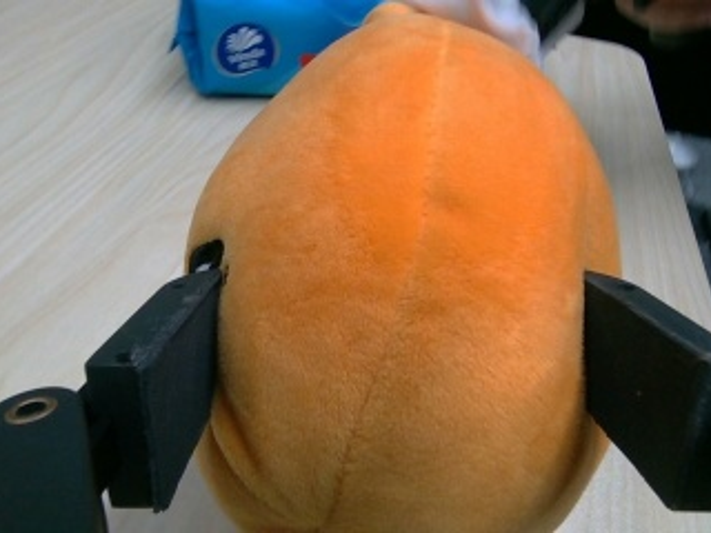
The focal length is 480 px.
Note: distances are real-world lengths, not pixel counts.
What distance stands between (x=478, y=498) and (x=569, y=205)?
0.051m

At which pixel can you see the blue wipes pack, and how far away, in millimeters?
(261, 45), 273 millimeters

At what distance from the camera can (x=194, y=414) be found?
0.075m

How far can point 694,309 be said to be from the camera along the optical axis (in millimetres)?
213

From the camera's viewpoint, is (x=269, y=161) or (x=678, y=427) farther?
(x=269, y=161)

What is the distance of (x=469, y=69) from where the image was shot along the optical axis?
88 mm

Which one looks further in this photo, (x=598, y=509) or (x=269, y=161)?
(x=598, y=509)

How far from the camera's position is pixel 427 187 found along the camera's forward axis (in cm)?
7.4

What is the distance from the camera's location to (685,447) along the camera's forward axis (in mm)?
64

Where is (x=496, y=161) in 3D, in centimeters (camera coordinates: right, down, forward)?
(2.3, -1.7, 7.9)

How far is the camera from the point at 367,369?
0.221 feet

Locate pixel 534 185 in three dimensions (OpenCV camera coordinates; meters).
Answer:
(0.030, -0.014, 0.081)

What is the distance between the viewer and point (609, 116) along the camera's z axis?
0.326m

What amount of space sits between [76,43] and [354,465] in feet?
1.233

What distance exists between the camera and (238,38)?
26.9 centimetres

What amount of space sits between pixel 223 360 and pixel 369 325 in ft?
0.093

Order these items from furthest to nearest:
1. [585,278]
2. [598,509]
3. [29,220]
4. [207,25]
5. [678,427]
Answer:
[207,25] > [29,220] > [598,509] > [585,278] > [678,427]

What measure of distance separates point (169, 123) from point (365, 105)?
22.7 centimetres
